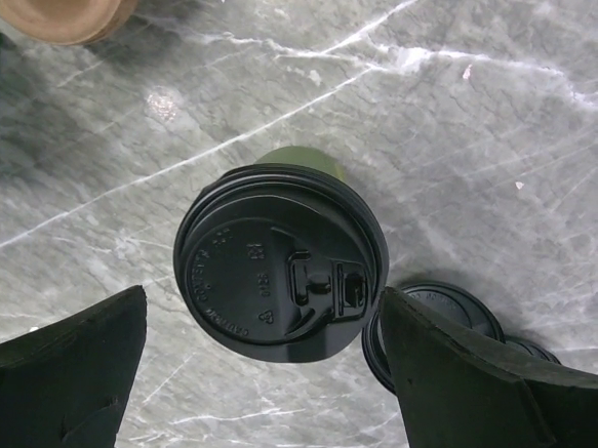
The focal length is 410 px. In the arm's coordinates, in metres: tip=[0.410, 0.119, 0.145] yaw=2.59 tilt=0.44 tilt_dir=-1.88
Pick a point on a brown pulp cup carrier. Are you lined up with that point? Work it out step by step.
Brown pulp cup carrier: pixel (51, 21)
Where the gripper would land: (267, 277)
Gap right in the picture ≈ -0.108 m
Gap up in the picture ≈ 0.095 m
Picture right, in the arm's axes = (cos(yaw), sin(yaw)) = (cos(2.59), sin(2.59)) = (-0.852, 0.524)
Picture up, in the arm's axes = (-sin(yaw), cos(yaw)) = (-0.524, -0.852)
Move = gap right × picture right + gap up × picture up = -0.108 × (-0.852, 0.524) + 0.095 × (-0.524, -0.852) = (0.042, -0.138) m
New position = tip + move = (0.410, 0.119) + (0.042, -0.138) = (0.452, -0.019) m
Length of the move = √(0.042² + (-0.138)²) = 0.144 m
Lined up (within 0.02 m)? 0.144 ≥ 0.02, so no
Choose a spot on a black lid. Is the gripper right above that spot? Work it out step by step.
Black lid: pixel (282, 255)
Where the gripper would land: (267, 277)
Gap right in the picture ≈ 0.005 m
Gap up in the picture ≈ 0.010 m
Picture right, in the arm's axes = (cos(yaw), sin(yaw)) = (cos(2.59), sin(2.59)) = (-0.852, 0.524)
Picture up, in the arm's axes = (-sin(yaw), cos(yaw)) = (-0.524, -0.852)
Move = gap right × picture right + gap up × picture up = 0.005 × (-0.852, 0.524) + 0.010 × (-0.524, -0.852) = (-0.010, -0.006) m
New position = tip + move = (0.410, 0.119) + (-0.010, -0.006) = (0.400, 0.113) m
Length of the move = √((-0.010)² + (-0.006)²) = 0.012 m
Lined up (within 0.02 m)? 0.012 < 0.02, so yes
